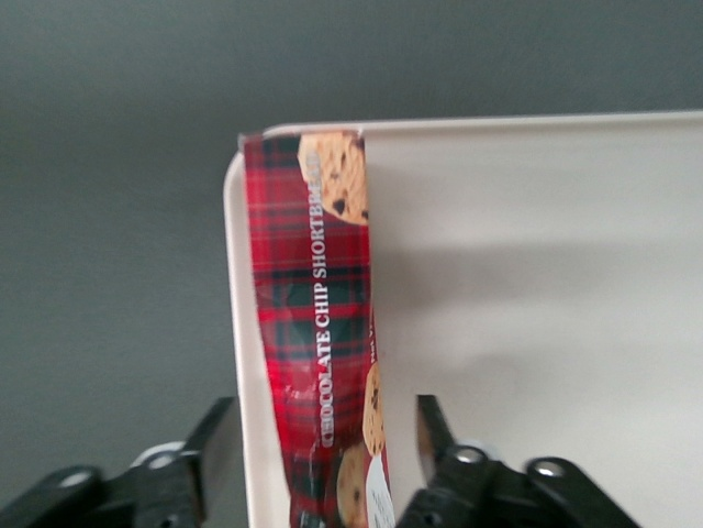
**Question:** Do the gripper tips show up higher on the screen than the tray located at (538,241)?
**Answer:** No

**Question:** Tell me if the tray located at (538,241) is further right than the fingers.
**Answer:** Yes

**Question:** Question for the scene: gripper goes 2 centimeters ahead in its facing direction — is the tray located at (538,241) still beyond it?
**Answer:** Yes

